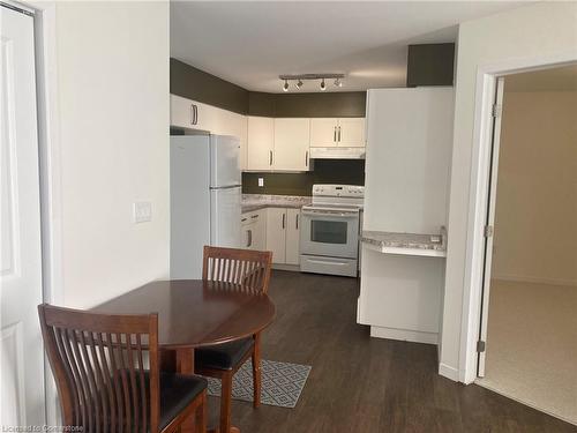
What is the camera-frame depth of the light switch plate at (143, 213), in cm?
257.6
